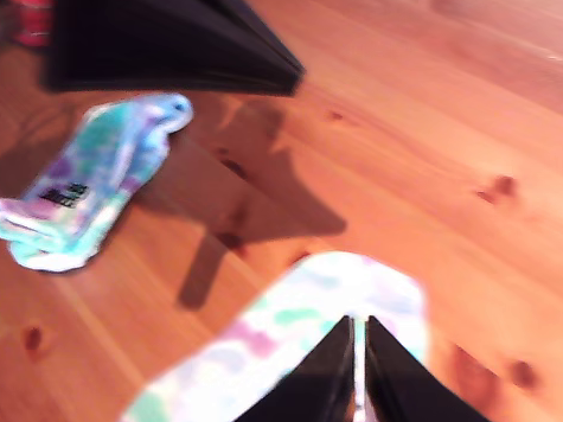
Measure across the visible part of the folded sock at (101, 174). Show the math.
Physical size ≈ 17.8 cm
Endpoints: (10, 254), (187, 99)
Size in the image = √((187 − 10)² + (254 − 99)²) = 235 px
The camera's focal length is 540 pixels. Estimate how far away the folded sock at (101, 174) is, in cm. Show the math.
Distance from the camera = focal length × physical size / size in the image = 540 × 17.8 / 235 = 40.9 cm
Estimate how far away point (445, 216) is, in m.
0.364
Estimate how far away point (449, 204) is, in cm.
36.8
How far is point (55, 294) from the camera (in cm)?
38.3
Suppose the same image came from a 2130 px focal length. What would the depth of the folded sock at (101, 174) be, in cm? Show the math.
Distance from the camera = focal length × physical size / size in the image = 2130 × 17.8 / 235 = 161.3 cm
